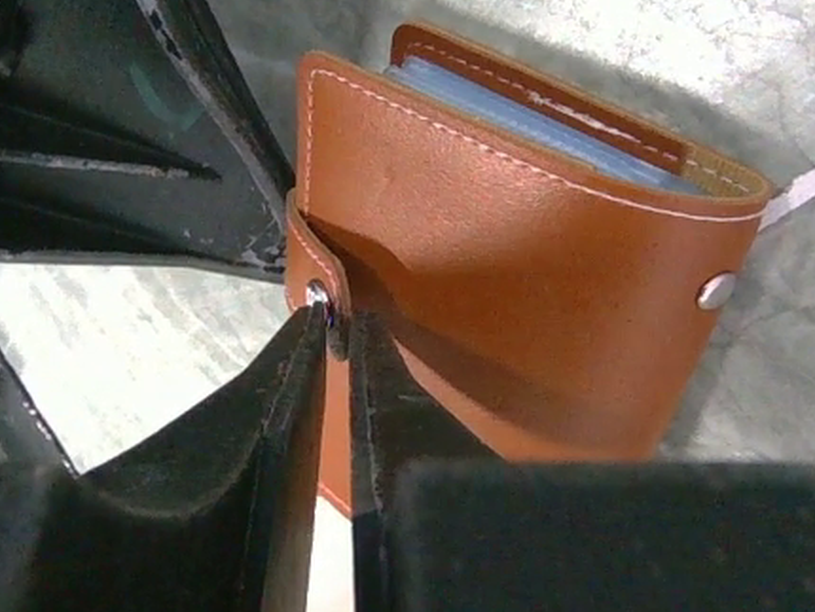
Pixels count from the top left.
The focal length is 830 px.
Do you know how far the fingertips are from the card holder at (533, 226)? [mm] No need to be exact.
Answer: 44 millimetres
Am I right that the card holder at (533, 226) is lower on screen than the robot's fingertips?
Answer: no
